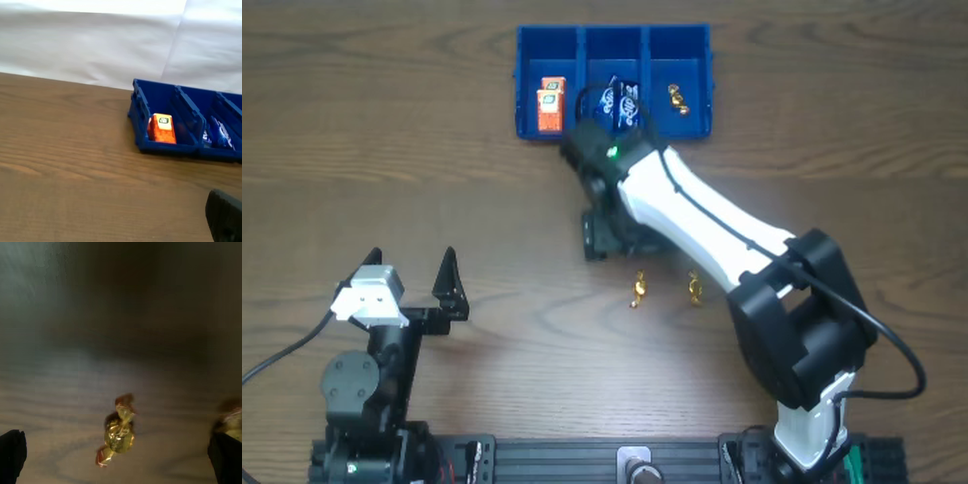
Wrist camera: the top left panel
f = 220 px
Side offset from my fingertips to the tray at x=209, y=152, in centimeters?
right 18.1 cm
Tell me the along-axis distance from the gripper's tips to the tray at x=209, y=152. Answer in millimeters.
around 258 mm
